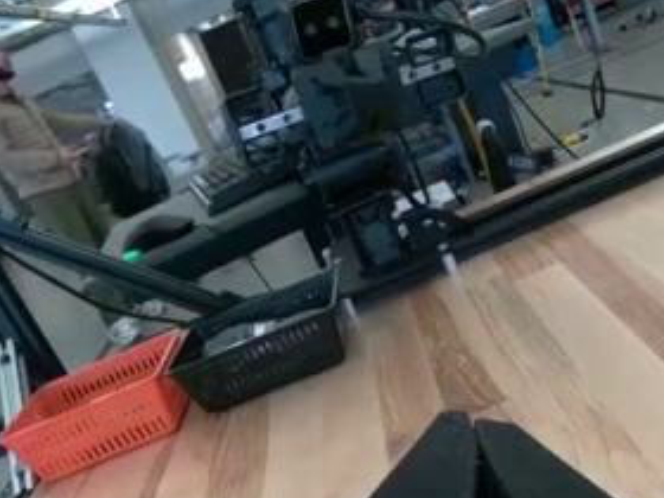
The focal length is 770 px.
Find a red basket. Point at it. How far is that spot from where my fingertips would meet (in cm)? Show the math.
Where the fingertips would meet: pixel (477, 443), depth ≈ 10.9 cm
Red basket: pixel (110, 406), depth ≈ 63.3 cm
Ahead = object depth - fingertip depth = 63.3 - 10.9 = 52.4 cm
Right of the fingertips ≈ -25.1 cm
Down from the fingertips ≈ 5.9 cm
Total distance = √(ahead² + right² + down²) = √(52.4² + (-25.1)² + 5.9²) = 58.4 cm
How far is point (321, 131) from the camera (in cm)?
56.2
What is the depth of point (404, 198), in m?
0.763
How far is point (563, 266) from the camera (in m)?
0.644
